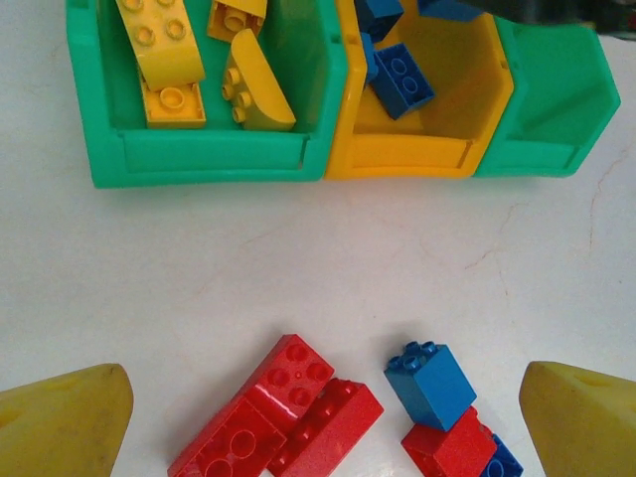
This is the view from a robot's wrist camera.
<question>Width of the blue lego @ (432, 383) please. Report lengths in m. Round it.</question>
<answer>0.04 meters.</answer>
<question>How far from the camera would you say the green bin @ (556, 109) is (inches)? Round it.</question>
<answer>13 inches.</answer>
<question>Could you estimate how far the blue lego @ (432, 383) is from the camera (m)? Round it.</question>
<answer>0.23 meters.</answer>
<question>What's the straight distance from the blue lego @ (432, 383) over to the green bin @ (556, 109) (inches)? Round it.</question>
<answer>10 inches.</answer>
